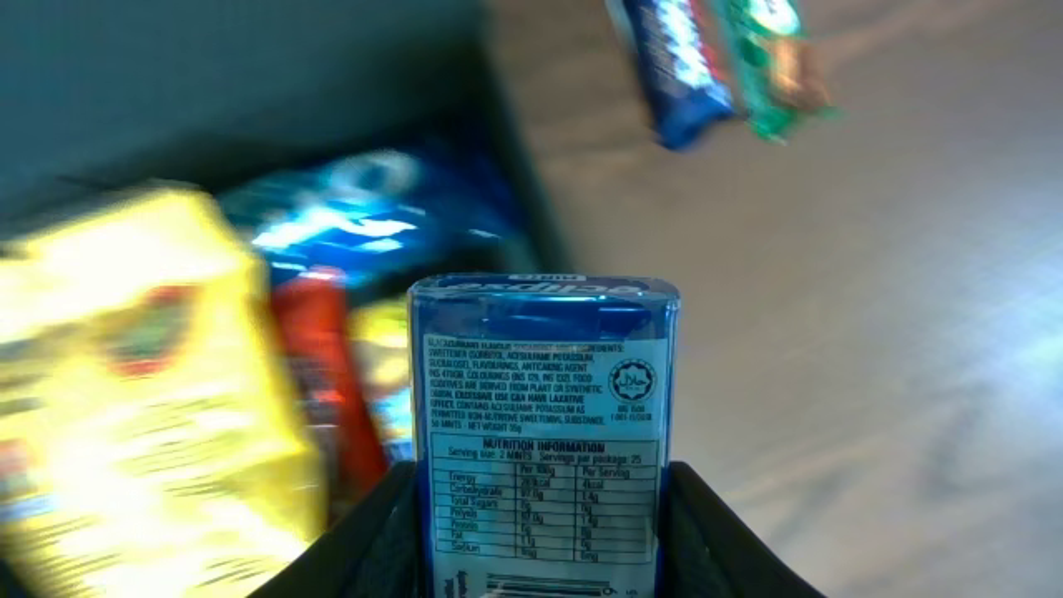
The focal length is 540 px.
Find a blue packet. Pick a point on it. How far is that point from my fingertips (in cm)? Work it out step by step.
Where the fingertips would meet: at (529, 490), depth ≈ 9.5 cm
Blue packet: at (543, 348), depth ≈ 7.5 cm
Ahead = object depth − fingertip depth = 7.5 − 9.5 = -2.0 cm
Right of the fingertips ≈ 0.2 cm
Down from the fingertips ≈ -2.7 cm
Distance = √(ahead² + right² + down²) = √((-2.0)² + 0.2² + (-2.7)²) = 3.4 cm
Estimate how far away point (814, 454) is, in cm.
26.2
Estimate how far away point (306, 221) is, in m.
0.180
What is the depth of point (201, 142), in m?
0.148
